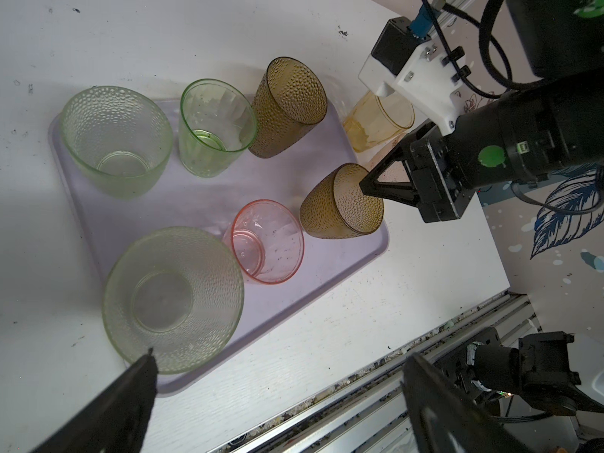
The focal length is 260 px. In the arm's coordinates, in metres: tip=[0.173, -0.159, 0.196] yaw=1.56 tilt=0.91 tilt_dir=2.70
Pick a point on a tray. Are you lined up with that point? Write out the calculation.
Tray: pixel (186, 200)
Where the gripper would land if lowered vertically: (218, 348)
Error right in the image ~ -0.013 m
Error up in the image ~ 0.131 m
Image right, in the arm's axes = (cos(yaw), sin(yaw)) = (cos(1.56), sin(1.56)) = (0.011, 1.000)
Image up, in the arm's axes = (-sin(yaw), cos(yaw)) = (-1.000, 0.011)
Move = error right * image right + error up * image up = -0.013 * (0.011, 1.000) + 0.131 * (-1.000, 0.011) = (-0.131, -0.012) m
New position = tip + move = (0.173, -0.159) + (-0.131, -0.012) = (0.042, -0.171) m
Length of the move = sqrt((-0.131)**2 + (-0.012)**2) = 0.132 m
Lined up (within 0.02 m)? 0.132 >= 0.02, so no
